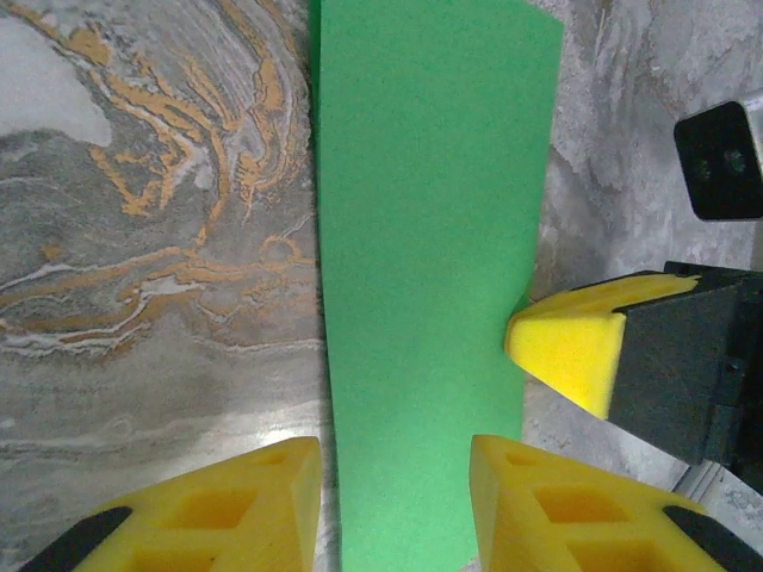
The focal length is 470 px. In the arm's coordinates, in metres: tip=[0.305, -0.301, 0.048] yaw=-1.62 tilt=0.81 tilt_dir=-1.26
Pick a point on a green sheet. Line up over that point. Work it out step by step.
Green sheet: pixel (435, 98)
Where the gripper would land: (304, 412)
Offset right in the image ≈ 0.042 m
Offset up in the image ≈ 0.078 m
Image right, in the arm's axes = (cos(yaw), sin(yaw)) = (cos(-1.62), sin(-1.62)) = (-0.049, -0.999)
Image up, in the arm's axes = (-sin(yaw), cos(yaw)) = (0.999, -0.049)
Move = offset right × image right + offset up × image up = 0.042 × (-0.049, -0.999) + 0.078 × (0.999, -0.049) = (0.076, -0.046) m
Goal = tip + move = (0.305, -0.301) + (0.076, -0.046) = (0.381, -0.347) m
Distance to move = √(0.076² + (-0.046)²) = 0.089 m
Already lined up (within 0.02 m)? 0.089 ≥ 0.02, so no
